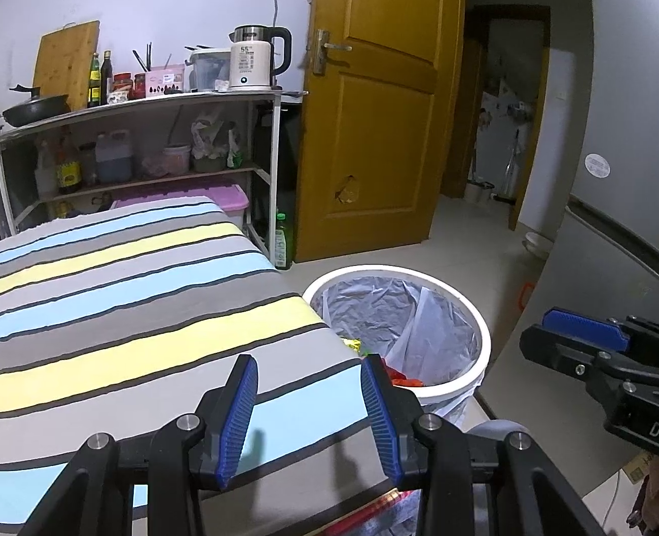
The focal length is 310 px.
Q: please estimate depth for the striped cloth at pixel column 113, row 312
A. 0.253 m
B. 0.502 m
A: A
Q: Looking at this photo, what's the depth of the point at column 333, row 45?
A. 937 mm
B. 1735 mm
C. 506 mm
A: A
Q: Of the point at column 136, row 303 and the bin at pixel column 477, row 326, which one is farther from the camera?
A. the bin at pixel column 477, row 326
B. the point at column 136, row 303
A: A
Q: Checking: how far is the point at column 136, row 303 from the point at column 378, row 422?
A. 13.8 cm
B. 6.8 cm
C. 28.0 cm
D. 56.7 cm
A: C
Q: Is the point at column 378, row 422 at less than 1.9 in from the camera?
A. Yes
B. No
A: B
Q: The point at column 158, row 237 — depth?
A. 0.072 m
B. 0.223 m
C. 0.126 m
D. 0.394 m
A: D
